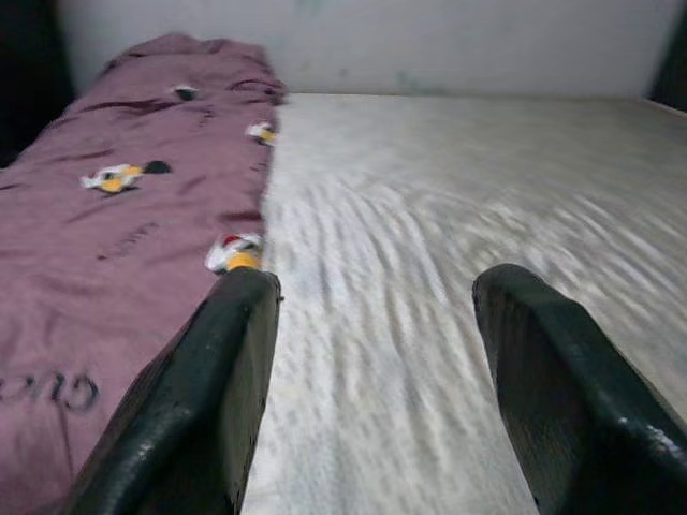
**Question:** how far away is the point at column 669, row 318 from the camera in this shot
Report lengths in mm.
**Answer:** 488mm.

**Question:** Which of the two, the point at column 389, row 473 or the blanket at column 117, row 214, is further from the camera?
**Answer:** The blanket at column 117, row 214.

**Question:** What distance is the point at column 630, row 349 from the camera at in mm?
**Answer:** 442mm.

**Question:** Which of these two is further from the camera: the point at column 361, row 248, the point at column 254, row 277?
**Answer:** The point at column 361, row 248.

**Question:** Which of these two is further from the camera: the point at column 300, row 333, the point at column 209, row 190?
**Answer:** The point at column 209, row 190.

**Question:** What distance separates the blanket at column 117, row 214 from the point at column 361, row 248 in mm?
**Answer:** 341mm.

